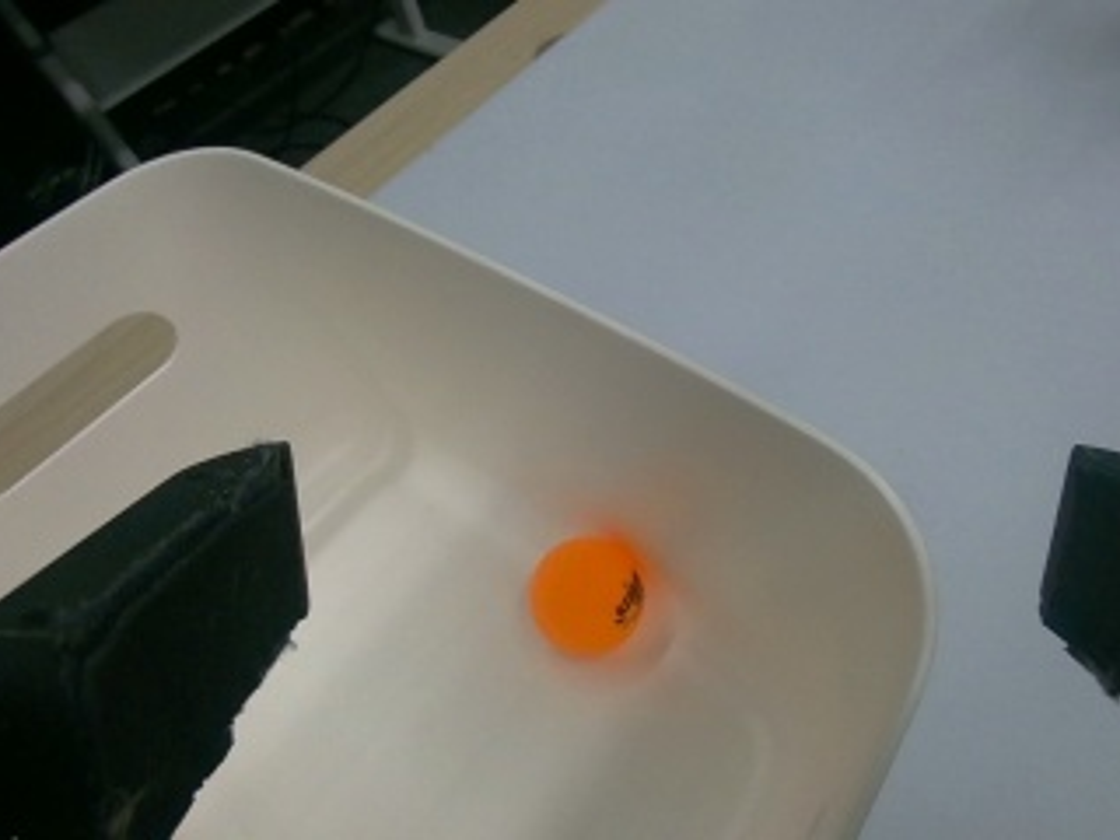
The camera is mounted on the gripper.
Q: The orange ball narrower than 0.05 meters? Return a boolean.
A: true
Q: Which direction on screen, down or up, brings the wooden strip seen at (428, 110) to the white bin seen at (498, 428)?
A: down
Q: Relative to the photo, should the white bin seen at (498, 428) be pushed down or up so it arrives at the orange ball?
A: down
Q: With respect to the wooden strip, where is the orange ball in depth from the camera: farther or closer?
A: closer
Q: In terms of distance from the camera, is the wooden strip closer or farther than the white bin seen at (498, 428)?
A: farther
